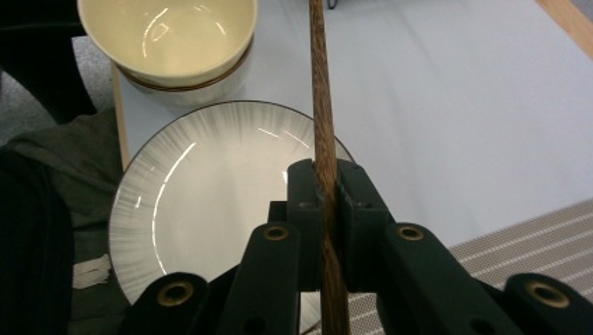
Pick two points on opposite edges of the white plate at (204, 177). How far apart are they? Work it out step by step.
True span ~ 16.7 cm
Edges: (125, 293), (264, 103)
Span in the image = sqrt((264 - 125)**2 + (293 - 103)**2) = 235 px
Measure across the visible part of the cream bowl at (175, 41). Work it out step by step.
True span ~ 10.0 cm
Edges: (97, 43), (248, 43)
Span in the image = 248 - 97 = 151 px
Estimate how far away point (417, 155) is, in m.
0.284
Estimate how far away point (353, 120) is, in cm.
29.5
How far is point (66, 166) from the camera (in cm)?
34.8
